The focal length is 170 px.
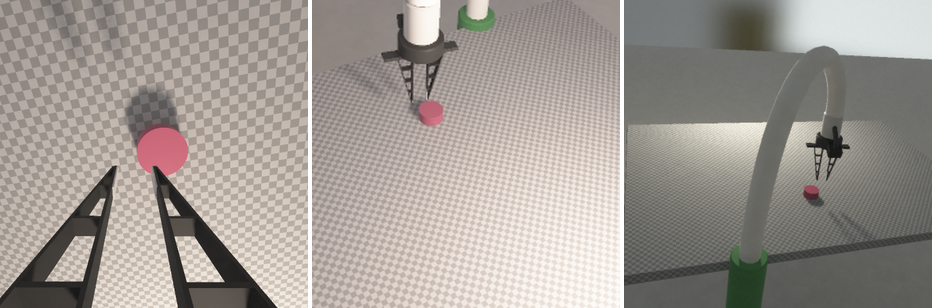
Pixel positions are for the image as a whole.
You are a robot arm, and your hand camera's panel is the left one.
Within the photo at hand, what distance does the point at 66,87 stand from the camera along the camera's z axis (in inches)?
6.11

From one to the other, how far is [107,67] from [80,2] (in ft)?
0.171

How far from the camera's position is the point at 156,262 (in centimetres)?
23.7

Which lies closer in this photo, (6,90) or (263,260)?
(6,90)

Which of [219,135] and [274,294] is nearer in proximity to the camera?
[219,135]

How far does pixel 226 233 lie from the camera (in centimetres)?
22.9

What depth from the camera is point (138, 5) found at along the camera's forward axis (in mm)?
142

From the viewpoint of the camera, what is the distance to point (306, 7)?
15.7 centimetres

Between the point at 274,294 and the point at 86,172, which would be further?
the point at 274,294

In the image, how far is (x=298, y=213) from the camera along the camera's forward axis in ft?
0.747

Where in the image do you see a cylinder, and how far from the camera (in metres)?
[162,149], 0.161 metres

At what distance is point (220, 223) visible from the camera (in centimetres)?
22.3

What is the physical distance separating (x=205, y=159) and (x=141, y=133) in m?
0.074

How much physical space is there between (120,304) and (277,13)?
1.281ft

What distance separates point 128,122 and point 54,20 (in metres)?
0.106

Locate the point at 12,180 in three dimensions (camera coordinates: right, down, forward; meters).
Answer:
(-0.161, 0.029, 0.179)

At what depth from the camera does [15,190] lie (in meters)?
0.184

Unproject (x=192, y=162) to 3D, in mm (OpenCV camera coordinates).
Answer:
(40, 9, 193)
